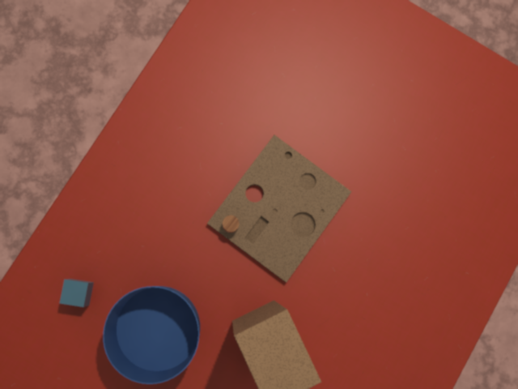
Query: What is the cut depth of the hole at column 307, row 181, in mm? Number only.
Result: 6
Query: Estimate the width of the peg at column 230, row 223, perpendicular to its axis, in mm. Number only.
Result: 26
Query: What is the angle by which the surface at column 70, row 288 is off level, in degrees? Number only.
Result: 0
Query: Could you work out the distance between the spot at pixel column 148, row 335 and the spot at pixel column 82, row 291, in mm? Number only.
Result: 123
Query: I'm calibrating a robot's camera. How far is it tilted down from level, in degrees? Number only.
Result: 82
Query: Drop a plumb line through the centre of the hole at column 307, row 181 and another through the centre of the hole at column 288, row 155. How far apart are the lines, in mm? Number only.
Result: 54
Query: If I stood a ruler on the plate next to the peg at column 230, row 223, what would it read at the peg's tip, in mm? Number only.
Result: 25
